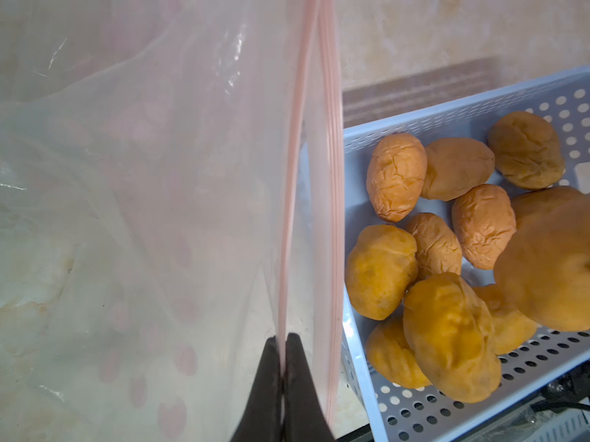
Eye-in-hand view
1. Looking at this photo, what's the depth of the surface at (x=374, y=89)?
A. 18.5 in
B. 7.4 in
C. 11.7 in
C
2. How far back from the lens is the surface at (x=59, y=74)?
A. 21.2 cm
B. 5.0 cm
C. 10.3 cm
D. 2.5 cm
A
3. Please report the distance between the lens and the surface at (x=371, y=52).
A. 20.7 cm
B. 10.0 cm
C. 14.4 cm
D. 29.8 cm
D
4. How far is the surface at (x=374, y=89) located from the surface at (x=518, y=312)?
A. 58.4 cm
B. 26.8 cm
B
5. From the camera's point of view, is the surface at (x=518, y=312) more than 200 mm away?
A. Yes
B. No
A
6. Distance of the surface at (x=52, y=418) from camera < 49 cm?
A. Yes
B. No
A
